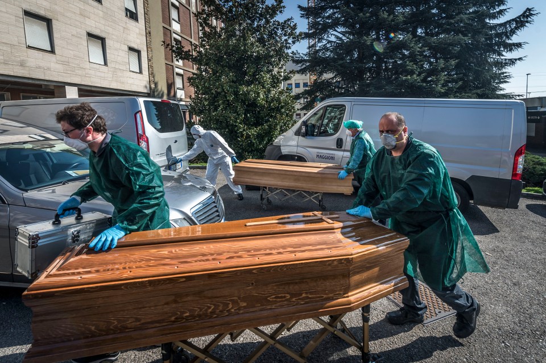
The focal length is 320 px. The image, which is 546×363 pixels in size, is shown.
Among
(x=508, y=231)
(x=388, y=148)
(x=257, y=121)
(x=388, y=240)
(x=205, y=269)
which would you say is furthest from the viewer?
(x=257, y=121)

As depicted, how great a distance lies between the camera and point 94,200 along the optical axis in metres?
3.10

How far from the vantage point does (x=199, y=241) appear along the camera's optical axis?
2.07 m

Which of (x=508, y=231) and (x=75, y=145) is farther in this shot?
(x=508, y=231)

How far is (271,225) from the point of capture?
7.74ft

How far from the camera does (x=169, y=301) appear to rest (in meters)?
1.66

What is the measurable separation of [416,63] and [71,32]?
1521cm

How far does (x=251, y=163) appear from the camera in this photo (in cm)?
664

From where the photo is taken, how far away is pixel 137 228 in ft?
7.44

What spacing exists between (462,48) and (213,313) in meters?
16.8

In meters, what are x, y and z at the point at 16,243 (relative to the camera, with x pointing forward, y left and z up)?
(1.96, 1.57, -0.38)

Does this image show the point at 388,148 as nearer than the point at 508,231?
Yes

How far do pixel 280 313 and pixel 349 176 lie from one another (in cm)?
423

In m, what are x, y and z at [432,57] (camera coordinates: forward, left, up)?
(14.73, -7.34, 5.71)

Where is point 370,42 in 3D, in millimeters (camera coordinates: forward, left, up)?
(13523, -4120, 5885)

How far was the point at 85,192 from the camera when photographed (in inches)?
104

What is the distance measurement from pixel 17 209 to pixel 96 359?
176 cm

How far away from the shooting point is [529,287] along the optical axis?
12.0 feet

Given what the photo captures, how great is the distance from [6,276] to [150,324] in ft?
7.23

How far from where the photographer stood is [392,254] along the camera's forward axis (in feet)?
7.06

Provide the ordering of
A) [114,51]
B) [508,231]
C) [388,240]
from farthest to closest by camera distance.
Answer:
1. [114,51]
2. [508,231]
3. [388,240]

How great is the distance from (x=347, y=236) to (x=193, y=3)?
99.2 ft

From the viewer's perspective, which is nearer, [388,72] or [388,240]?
[388,240]
